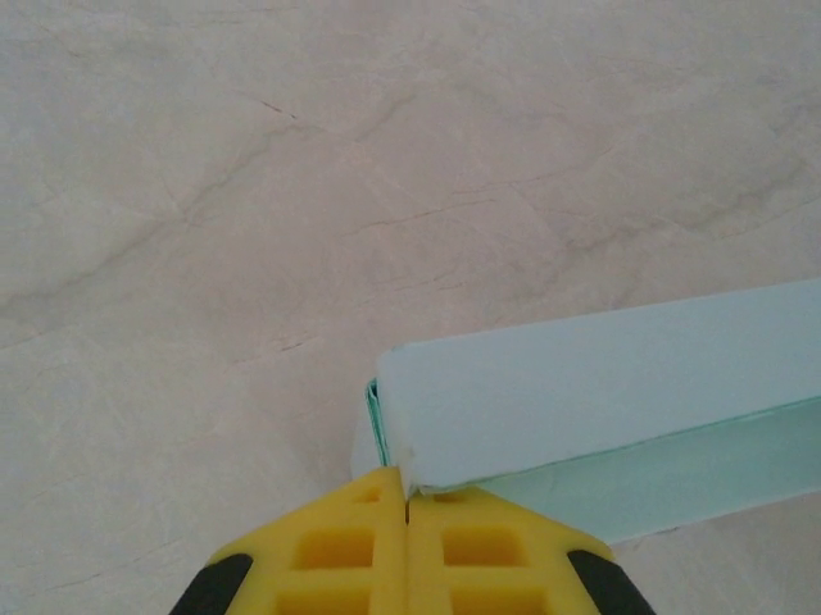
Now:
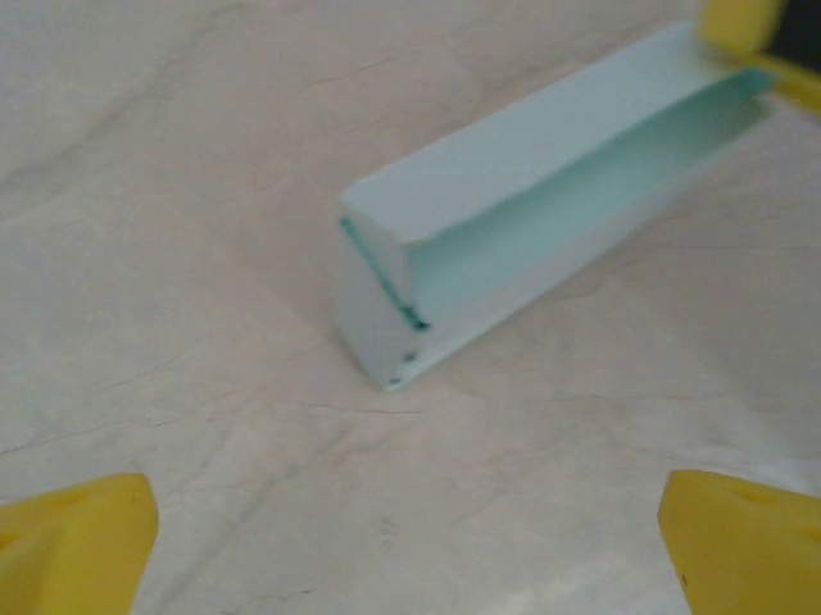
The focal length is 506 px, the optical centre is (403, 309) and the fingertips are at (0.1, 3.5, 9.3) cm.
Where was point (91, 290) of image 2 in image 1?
[66, 453]
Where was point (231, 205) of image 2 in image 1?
[250, 364]
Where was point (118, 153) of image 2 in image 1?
[133, 286]
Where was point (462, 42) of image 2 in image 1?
[549, 192]
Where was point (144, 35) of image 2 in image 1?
[190, 151]
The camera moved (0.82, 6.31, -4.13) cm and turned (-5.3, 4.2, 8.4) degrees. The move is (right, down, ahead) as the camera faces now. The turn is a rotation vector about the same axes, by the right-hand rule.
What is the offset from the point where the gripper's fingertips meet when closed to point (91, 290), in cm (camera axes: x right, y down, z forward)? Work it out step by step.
In image 1: (66, 453)
Lens distortion: small
Without the rotation = (66, 453) rotated by (5.3, -4.2, -8.4) degrees = (42, 461)
Shift in y = 461 − 290 = 171 px
Pixels from centre = 461 − 309 = 152 px
Depth = (focal length × move down − pixels from centre × move ahead) / shift = (506 × 6.31 − 152 × (-4.13)) / 171 = (3192.86 − (-627.76)) / 171 = 3820.62 / 171 = 22.3 cm
Right of the camera ≈ -13.9 cm
Down from the camera ≈ -0.8 cm
From the fingertips = (right, down, depth) − fingertips = (-13.9, -0.8, 22.3) − (0.1, 3.5, 9.3) = (-14.0, -4.3, 13.0) cm
Would closing now pinch that exact spot? no
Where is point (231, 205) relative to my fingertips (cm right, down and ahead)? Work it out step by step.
In image 1: (250, 364)
Lens distortion: small
Without the rotation = (250, 364) rotated by (5.3, -4.2, -8.4) degrees = (217, 343)
Shift in y = 343 − 205 = 138 px
Pixels from centre = 343 − 309 = 34 px
Depth = (focal length × move down − pixels from centre × move ahead) / shift = (506 × 6.31 − 34 × (-4.13)) / 138 = (3192.86 − (-140.42)) / 138 = 3333.28 / 138 = 24.2 cm
Right of the camera = (x − centre x) × depth / focal length = (231 − 403) × 24.2 / 506 = -8.2 cm
Down from the camera = (y − centre y) × depth / focal length = (205 − 309) × 24.2 / 506 = -5.0 cm
From the fingertips = (right, down, depth) − fingertips = (-8.2, -5.0, 24.2) − (0.1, 3.5, 9.3) = (-8.3, -8.5, 14.9) cm
Would closing now pinch that exact spot? no
